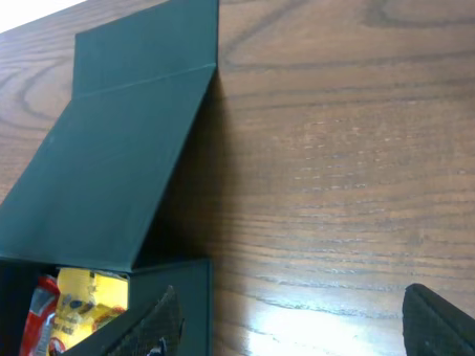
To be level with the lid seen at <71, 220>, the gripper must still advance 5.9 in.
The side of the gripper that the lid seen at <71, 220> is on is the left.
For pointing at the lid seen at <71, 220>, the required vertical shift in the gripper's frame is down.
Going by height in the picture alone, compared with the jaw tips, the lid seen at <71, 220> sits higher.
